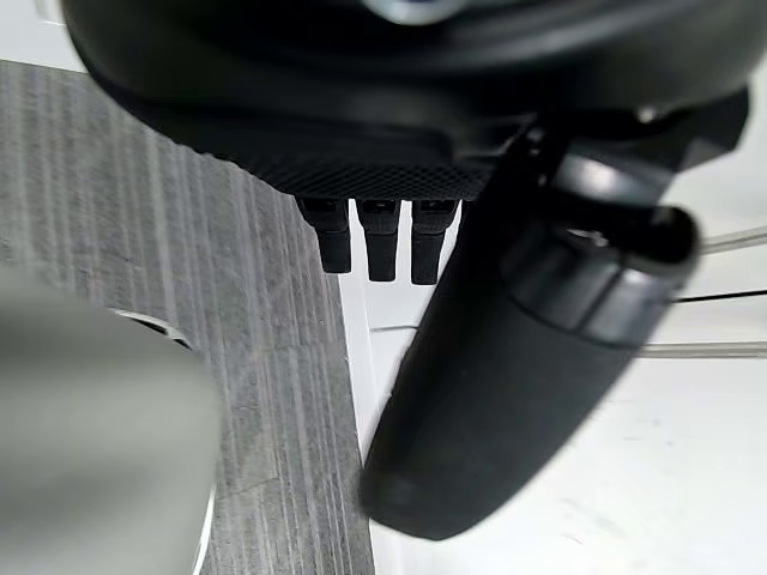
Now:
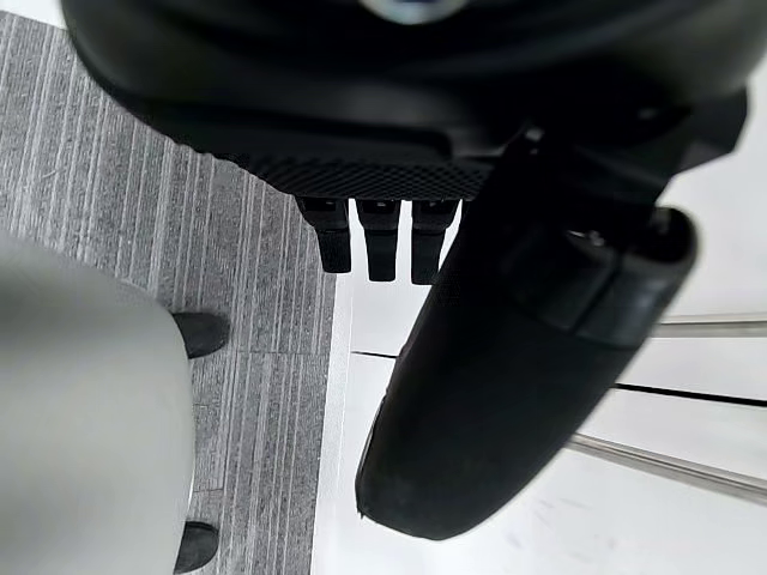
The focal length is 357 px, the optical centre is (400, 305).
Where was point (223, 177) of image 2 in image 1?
[212, 189]
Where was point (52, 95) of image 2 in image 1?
[27, 134]
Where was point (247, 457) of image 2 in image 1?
[293, 445]
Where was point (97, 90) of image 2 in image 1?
[69, 121]
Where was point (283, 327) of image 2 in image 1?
[299, 321]
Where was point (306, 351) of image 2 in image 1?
[324, 339]
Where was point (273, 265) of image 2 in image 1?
[277, 264]
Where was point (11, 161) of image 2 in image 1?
[2, 209]
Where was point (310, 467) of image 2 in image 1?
[350, 441]
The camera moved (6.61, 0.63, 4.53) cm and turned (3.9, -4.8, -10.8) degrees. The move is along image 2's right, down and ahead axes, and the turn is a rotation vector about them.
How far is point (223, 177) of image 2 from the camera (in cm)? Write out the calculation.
Match in image 1: (212, 189)
Lens distortion: small
Corrected for the turn = (212, 189) rotated by (-3.9, 4.8, 10.8) degrees = (273, 191)
Shift in x = 273 − 223 = 50 px
Pixels from centre = 273 − 400 = -127 px
Depth = (focal length × move right − pixels from centre × move ahead) ÷ shift = (357 × 6.61 − (-127) × 4.53) ÷ 50 = (2359.77 − (-575.31)) ÷ 50 = 2935.08 ÷ 50 = 58.7 cm
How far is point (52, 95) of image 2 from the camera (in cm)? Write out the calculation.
Match in image 1: (27, 134)
Lens distortion: too large to triangulate
Depth by eye ≈ 49.1 cm
